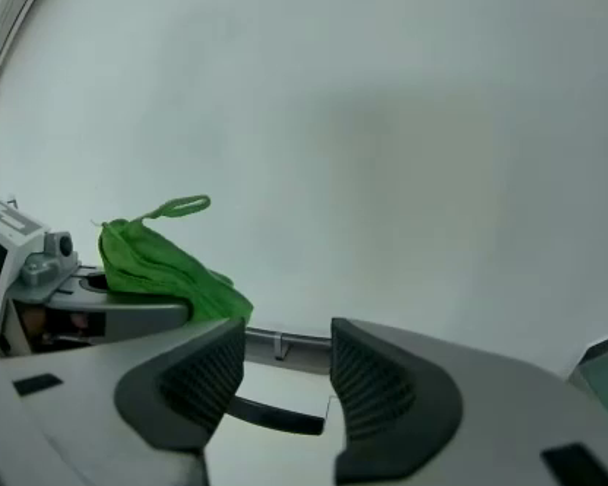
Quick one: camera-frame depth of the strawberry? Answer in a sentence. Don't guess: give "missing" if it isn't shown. missing
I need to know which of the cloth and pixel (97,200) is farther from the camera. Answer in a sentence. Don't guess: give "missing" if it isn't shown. Looking at the cloth and pixel (97,200), the one further back is pixel (97,200).
